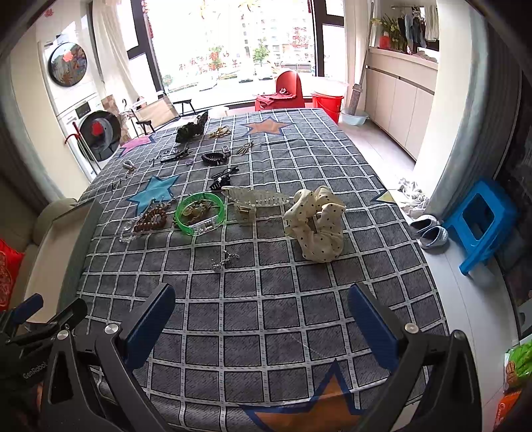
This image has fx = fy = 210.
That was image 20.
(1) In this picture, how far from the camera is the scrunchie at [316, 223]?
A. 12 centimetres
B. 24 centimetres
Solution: B
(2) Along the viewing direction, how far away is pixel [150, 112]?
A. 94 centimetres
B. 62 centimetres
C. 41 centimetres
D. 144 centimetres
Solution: D
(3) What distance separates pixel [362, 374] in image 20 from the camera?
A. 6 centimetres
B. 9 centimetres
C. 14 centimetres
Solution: C
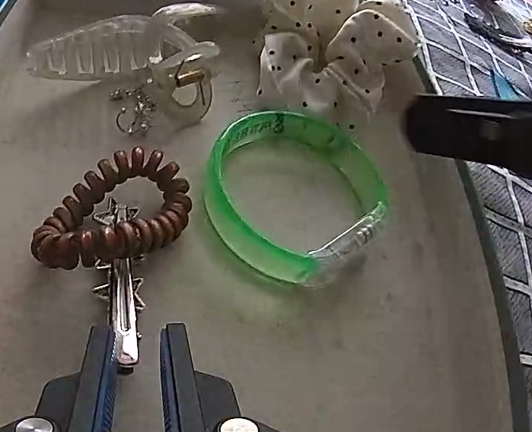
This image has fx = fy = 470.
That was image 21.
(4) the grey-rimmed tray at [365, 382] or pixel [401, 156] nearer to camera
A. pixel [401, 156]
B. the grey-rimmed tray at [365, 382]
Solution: B
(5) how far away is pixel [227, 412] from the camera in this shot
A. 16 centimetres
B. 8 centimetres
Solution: B
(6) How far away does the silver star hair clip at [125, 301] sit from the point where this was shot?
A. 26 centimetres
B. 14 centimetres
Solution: B
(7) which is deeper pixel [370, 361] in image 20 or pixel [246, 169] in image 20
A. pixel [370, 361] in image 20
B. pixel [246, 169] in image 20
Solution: B
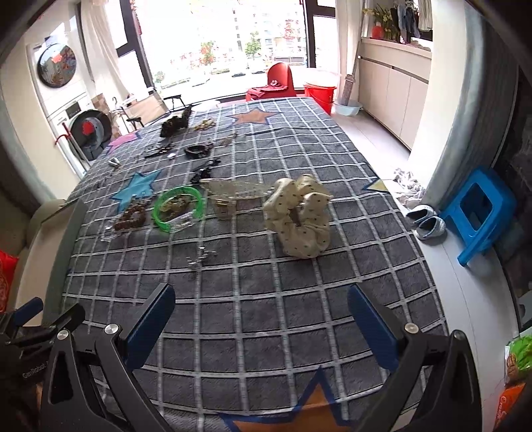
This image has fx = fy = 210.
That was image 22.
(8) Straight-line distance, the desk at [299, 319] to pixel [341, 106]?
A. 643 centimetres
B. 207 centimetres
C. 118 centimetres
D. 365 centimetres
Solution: B
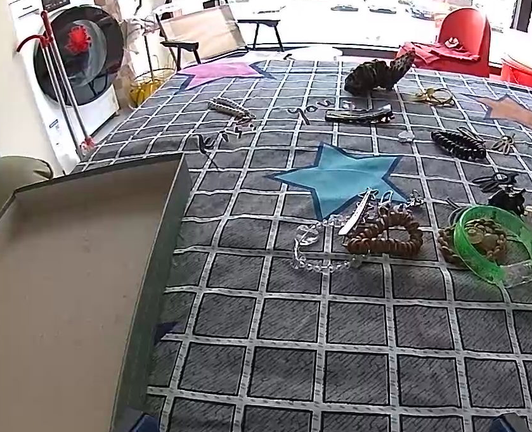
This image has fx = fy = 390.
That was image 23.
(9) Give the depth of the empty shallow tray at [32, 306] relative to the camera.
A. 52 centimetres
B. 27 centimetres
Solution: B
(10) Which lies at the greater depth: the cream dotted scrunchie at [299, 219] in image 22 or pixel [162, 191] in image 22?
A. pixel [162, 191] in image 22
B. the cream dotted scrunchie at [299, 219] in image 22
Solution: A
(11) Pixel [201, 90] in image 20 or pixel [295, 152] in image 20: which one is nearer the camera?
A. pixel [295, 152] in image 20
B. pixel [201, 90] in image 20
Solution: A
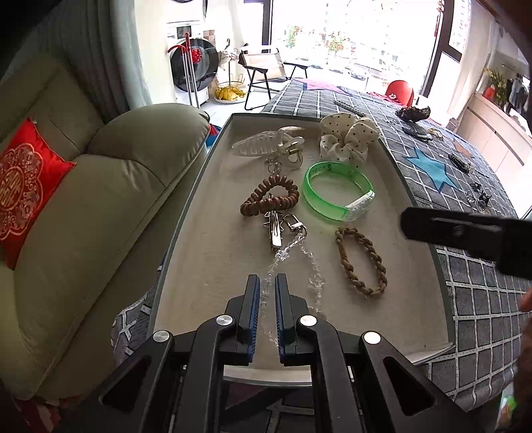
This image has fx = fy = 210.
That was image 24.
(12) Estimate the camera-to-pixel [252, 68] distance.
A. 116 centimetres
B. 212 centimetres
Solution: A
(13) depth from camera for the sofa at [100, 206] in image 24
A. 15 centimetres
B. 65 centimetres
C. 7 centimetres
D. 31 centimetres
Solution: D
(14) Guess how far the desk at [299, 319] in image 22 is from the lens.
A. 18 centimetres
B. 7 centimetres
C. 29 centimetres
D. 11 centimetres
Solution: A
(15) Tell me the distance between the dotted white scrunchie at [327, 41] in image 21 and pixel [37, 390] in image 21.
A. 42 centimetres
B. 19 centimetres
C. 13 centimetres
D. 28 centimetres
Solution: B
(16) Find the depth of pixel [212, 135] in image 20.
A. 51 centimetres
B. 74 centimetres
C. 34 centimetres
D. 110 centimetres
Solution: A
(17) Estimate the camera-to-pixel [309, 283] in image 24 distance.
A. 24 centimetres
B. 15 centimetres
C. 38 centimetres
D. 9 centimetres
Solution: B
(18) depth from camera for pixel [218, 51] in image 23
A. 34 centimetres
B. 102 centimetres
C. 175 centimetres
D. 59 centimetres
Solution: C
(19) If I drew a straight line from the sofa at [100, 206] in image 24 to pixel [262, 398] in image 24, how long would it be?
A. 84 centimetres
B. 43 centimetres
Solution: B
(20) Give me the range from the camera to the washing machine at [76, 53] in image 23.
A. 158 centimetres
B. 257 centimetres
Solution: A
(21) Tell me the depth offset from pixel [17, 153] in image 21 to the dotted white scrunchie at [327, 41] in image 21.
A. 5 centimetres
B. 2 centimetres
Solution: A
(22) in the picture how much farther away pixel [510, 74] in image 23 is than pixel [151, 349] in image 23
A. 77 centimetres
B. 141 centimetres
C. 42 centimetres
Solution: B
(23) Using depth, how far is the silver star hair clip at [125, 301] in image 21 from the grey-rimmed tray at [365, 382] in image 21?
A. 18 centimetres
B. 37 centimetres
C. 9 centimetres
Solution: C
